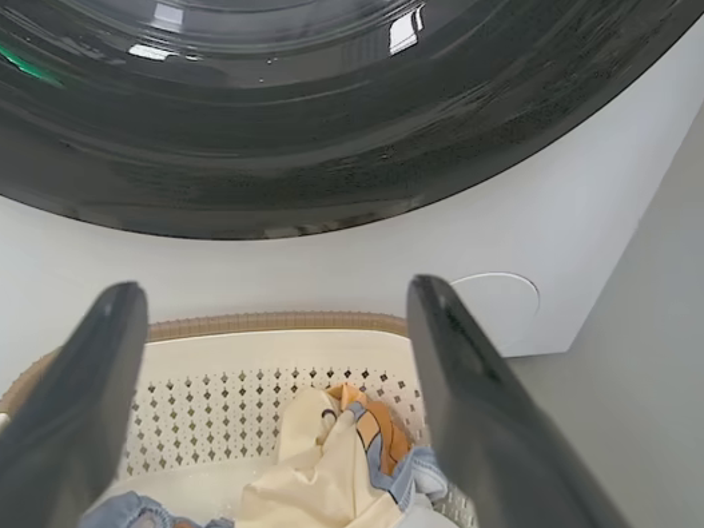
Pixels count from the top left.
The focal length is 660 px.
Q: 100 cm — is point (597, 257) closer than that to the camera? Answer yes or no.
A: Yes.
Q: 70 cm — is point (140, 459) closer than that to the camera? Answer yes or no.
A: Yes.
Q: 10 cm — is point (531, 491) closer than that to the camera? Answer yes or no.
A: Yes.
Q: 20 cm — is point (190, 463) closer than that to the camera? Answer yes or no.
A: No.
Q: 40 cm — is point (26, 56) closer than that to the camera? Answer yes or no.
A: Yes.
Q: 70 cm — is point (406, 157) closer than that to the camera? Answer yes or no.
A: Yes.
